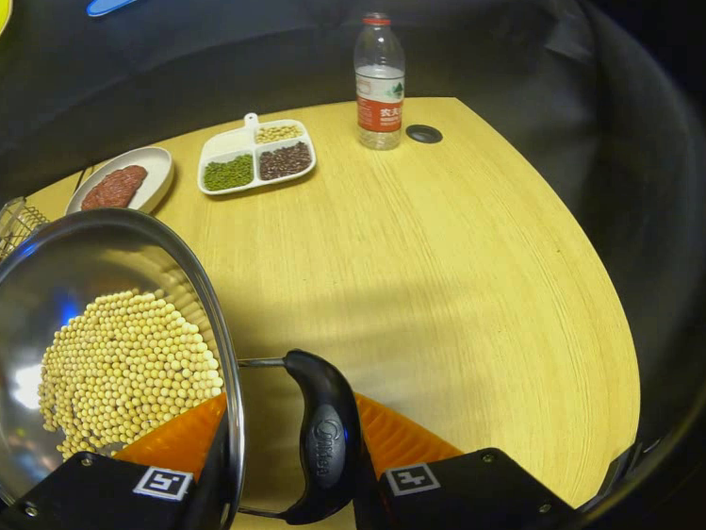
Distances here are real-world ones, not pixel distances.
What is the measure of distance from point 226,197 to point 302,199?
99mm

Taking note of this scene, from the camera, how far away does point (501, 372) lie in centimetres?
22.2

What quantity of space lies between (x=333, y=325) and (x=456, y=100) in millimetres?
547

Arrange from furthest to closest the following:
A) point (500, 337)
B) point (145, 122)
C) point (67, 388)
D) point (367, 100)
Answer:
point (145, 122), point (367, 100), point (500, 337), point (67, 388)

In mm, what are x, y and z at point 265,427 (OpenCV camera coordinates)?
(-61, 145, 198)

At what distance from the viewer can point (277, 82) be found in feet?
1.36

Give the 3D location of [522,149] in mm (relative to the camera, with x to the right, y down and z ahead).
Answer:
(433, -309, 607)

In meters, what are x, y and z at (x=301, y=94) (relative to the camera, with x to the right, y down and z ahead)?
(-0.072, -0.341, 0.452)

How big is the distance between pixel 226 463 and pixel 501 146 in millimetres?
523

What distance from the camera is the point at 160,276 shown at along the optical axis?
0.17 meters

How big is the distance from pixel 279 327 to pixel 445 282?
158 mm

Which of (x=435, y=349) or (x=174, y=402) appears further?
(x=435, y=349)

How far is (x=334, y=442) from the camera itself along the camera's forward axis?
89 millimetres

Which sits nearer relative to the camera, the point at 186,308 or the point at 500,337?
the point at 186,308

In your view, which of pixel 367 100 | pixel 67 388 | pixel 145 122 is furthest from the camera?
pixel 145 122

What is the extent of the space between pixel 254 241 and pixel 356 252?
10.8cm

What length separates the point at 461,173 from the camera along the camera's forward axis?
365 mm

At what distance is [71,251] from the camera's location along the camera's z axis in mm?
150

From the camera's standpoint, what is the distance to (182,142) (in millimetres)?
435

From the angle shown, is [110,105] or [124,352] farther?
[110,105]

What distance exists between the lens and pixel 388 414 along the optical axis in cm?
11.2

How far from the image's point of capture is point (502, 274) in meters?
0.28

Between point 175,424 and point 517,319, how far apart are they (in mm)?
277
